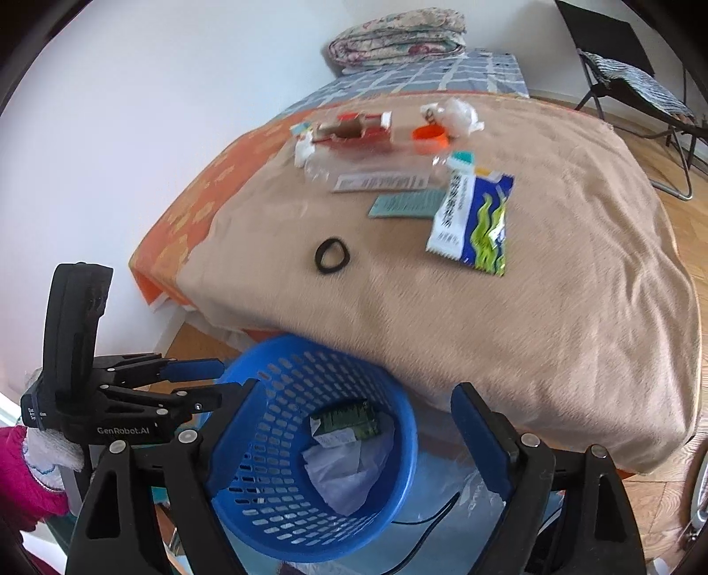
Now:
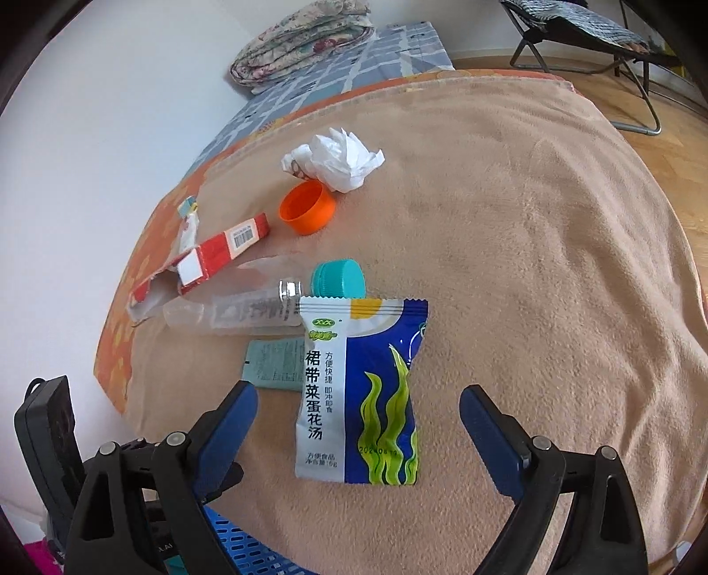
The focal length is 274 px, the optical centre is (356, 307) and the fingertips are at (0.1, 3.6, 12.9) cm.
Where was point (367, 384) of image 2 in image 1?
[483, 200]
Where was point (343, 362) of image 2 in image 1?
[472, 184]
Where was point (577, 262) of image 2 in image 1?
[591, 200]
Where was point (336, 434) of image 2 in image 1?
[460, 226]
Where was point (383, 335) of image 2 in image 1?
[493, 182]
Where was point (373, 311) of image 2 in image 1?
[486, 174]
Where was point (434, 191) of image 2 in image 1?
[512, 152]
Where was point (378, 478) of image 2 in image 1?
[481, 262]
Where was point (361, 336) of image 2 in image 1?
[482, 179]
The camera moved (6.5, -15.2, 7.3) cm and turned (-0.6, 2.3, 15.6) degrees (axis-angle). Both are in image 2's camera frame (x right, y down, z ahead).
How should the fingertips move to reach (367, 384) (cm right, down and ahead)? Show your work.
Same point in image 1: (483, 200)
Lens distortion: too large to triangulate
Estimated depth ≈ 12.6 cm
Right of the camera = (x - centre x) · depth / focal length = (367 - 356) · 12.6 / 274 = 0.5 cm
Down from the camera = (y - centre y) · depth / focal length = (384 - 307) · 12.6 / 274 = 3.5 cm
From the fingertips = (right, down, depth) - fingertips = (0.5, 3.5, 12.6) - (0.1, 3.6, 12.9) = (0.4, -0.1, -0.3) cm
Between the fingers? yes
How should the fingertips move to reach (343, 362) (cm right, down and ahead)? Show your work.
Same point in image 1: (472, 184)
Lens distortion: too large to triangulate
Estimated depth ≈ 12.7 cm
Right of the camera = (x - centre x) · depth / focal length = (343 - 356) · 12.7 / 274 = -0.6 cm
Down from the camera = (y - centre y) · depth / focal length = (362 - 307) · 12.7 / 274 = 2.5 cm
From the fingertips = (right, down, depth) - fingertips = (-0.6, 2.5, 12.7) - (0.1, 3.6, 12.9) = (-0.7, -1.1, -0.2) cm
Between the fingers? maybe
